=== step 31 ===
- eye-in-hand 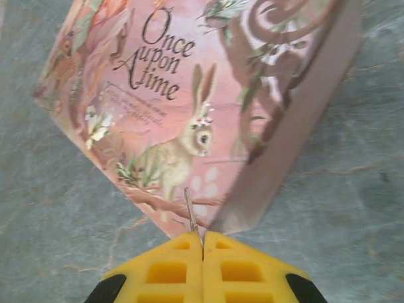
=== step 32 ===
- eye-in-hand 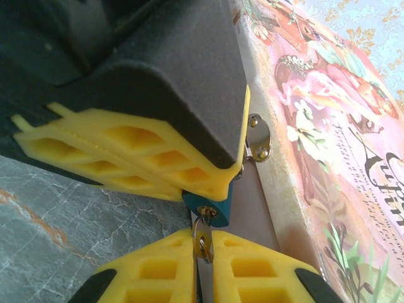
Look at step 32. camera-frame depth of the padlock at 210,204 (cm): 8.8
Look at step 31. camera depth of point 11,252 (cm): 41.3
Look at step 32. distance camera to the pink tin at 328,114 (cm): 14.2
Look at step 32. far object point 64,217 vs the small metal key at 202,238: point 64,217
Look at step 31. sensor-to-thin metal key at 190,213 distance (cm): 13.6
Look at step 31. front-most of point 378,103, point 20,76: point 378,103
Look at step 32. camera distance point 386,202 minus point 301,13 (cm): -7.0
